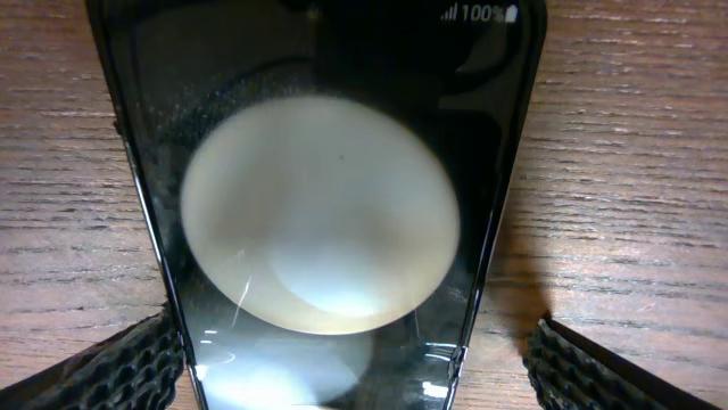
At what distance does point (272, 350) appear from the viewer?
0.095 m

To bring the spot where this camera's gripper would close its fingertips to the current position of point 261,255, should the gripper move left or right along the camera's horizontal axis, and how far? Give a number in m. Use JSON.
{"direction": "left", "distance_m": 0.022}

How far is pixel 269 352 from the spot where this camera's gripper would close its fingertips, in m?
0.024

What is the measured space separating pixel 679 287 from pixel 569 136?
0.052 metres

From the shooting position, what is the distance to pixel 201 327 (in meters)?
0.093

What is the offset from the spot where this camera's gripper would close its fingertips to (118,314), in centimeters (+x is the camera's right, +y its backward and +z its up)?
(-6.6, -0.4, 0.4)

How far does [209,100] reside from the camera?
0.067 m

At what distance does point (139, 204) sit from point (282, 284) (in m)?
0.037

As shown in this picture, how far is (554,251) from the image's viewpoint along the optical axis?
86 mm

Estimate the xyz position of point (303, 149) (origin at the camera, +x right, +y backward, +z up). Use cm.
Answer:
(-1.2, -7.0, 1.1)

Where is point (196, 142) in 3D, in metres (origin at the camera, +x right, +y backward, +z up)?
(-0.032, -0.070, 0.012)

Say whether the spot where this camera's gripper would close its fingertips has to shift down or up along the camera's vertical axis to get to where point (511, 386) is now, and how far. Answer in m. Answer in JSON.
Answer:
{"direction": "down", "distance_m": 0.019}

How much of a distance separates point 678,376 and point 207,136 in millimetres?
137

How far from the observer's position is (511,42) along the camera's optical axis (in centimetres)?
6.3

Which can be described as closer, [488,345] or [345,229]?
[345,229]

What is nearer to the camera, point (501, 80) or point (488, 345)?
point (501, 80)

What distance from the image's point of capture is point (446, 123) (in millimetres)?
68

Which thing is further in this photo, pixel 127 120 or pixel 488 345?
pixel 488 345

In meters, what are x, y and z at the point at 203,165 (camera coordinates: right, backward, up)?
(-0.032, -0.072, 0.008)

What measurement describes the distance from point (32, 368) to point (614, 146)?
0.166 m

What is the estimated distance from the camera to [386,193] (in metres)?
0.073

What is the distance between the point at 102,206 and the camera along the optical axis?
0.277 ft

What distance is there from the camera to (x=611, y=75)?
69 mm

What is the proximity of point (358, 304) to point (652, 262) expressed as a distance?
0.230 feet

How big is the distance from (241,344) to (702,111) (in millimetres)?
114
